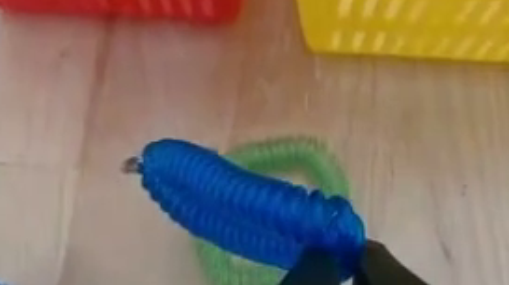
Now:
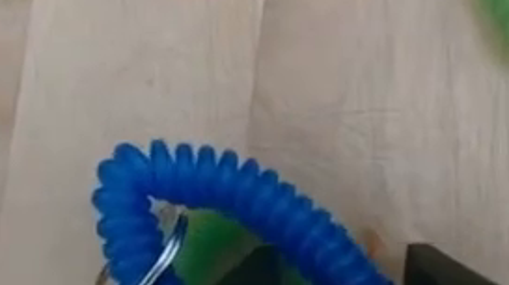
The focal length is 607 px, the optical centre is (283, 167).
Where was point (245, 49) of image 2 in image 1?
out of view
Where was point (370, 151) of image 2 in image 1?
out of view
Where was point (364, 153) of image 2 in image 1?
out of view
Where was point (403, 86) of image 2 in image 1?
out of view
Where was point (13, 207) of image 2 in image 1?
out of view
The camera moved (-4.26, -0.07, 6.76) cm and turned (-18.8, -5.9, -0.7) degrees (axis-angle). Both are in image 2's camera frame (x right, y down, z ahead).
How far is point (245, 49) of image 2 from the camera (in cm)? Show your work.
In image 1: out of view, so can't triangulate
Depth by eye: about 11.5 cm
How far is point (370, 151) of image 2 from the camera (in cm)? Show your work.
In image 1: out of view, so can't triangulate
Depth by eye: about 11.3 cm
